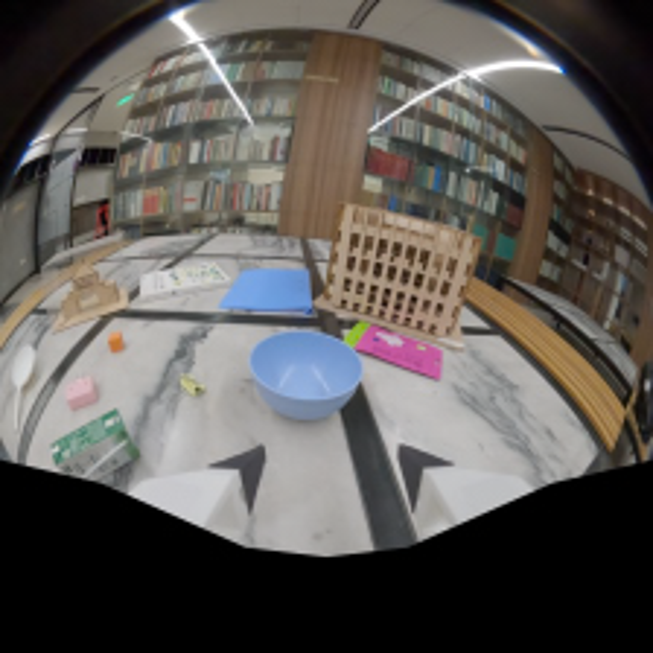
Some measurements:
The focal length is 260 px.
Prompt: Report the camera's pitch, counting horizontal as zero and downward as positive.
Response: 28°

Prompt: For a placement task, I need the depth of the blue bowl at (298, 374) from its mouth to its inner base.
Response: 63 millimeters

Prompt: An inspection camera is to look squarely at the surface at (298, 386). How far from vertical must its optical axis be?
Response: 13°

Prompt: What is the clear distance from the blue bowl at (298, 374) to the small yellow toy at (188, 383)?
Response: 80 millimeters

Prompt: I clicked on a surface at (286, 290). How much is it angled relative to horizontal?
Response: 5°

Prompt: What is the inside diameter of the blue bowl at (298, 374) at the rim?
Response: 140 millimeters

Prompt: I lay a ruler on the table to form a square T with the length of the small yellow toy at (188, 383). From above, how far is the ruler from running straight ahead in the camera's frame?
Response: 26°

